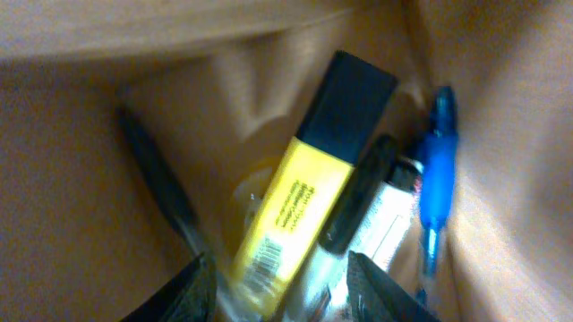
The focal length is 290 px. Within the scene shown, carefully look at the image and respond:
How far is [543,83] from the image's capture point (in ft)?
0.214

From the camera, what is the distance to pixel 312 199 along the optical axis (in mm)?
105

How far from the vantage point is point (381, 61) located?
0.126m

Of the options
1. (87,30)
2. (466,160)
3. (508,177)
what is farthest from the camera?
(466,160)

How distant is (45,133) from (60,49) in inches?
1.39

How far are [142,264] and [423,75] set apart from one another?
141mm

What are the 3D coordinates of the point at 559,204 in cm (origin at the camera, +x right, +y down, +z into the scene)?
(6.8, 1.1, 7.1)

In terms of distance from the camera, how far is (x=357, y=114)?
9.7 centimetres

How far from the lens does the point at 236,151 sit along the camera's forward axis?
13.8 centimetres

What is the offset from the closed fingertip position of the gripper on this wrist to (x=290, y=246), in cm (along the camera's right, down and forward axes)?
(0.3, -0.2, 1.6)

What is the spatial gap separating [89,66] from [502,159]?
0.127 m

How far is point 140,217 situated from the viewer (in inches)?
4.82

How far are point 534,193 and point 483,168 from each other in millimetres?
21

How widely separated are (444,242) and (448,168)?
0.057 meters

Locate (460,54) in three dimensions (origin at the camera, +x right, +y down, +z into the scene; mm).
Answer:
(58, -35, 94)

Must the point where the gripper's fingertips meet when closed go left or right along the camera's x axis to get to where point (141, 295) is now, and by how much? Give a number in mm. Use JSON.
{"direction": "left", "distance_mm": 54}

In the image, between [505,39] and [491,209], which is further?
[491,209]

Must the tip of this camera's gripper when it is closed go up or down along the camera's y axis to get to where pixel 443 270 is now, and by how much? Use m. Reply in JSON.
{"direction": "down", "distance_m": 0.023}

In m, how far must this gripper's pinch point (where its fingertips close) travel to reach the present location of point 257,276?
0.027

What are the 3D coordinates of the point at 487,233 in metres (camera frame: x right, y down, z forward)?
(0.077, 0.028, 0.108)

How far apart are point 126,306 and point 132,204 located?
39 mm

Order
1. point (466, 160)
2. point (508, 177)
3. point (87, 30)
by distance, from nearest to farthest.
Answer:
1. point (87, 30)
2. point (508, 177)
3. point (466, 160)

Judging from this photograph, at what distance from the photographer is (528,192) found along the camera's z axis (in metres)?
0.080

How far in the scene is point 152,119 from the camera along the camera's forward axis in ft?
0.438

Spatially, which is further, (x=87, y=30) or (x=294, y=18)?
(x=294, y=18)

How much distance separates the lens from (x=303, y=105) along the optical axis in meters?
0.131
